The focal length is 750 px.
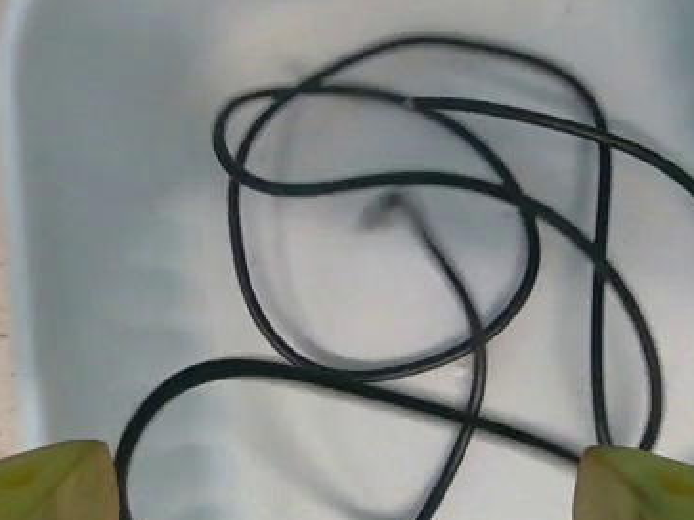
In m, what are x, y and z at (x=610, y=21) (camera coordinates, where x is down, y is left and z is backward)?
(-0.062, -0.068, -0.190)

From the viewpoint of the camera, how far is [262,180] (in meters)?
0.205

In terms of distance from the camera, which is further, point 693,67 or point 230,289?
point 230,289

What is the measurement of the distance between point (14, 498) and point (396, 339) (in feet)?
0.417

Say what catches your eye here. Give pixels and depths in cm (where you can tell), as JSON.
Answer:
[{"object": "coiled black cable", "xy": [236, 232]}, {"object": "white tray", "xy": [27, 41], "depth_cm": 15.8}]

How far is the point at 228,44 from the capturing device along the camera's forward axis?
208 millimetres

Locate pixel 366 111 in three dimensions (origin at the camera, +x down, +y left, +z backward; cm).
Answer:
(-4.1, -0.5, -20.2)

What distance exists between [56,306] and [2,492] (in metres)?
0.080

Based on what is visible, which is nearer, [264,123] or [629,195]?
[629,195]

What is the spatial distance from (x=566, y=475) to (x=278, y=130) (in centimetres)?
11.6

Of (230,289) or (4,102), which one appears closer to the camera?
(4,102)

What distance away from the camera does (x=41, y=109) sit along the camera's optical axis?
0.522 ft

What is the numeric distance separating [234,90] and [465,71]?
65 millimetres

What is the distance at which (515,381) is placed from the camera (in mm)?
187

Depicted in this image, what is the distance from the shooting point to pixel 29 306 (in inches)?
5.75

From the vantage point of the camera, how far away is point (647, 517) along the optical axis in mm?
76

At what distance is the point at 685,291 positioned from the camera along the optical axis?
0.180m

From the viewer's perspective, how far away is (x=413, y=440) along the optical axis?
191 mm
